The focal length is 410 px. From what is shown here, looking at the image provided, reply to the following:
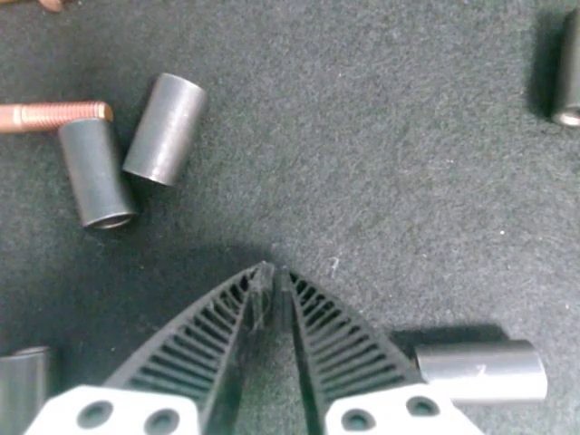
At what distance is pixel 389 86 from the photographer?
0.141m

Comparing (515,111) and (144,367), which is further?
(515,111)

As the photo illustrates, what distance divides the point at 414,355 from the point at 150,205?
10.1 cm

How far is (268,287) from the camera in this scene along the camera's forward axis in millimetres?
122

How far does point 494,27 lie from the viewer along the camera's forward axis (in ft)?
0.462

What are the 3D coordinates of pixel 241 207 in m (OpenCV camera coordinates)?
(-0.021, -0.004, 0.141)

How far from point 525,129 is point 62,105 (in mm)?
155

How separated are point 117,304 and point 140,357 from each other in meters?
0.064

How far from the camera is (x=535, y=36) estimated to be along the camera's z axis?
5.49 inches

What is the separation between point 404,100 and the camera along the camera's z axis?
14.1 cm

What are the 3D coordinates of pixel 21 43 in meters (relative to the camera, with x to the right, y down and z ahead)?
(-0.106, -0.067, 0.155)

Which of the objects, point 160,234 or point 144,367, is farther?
point 160,234

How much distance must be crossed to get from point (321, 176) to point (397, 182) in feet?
0.085

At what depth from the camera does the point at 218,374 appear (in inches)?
3.29

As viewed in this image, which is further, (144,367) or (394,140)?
(394,140)

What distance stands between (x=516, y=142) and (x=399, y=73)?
0.149ft

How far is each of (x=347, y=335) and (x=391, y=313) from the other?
1.75 inches

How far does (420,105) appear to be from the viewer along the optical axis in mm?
140

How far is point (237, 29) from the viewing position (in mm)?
148

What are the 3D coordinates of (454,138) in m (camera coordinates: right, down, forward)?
(0.052, -0.027, 0.138)

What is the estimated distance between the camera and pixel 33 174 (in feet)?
0.489
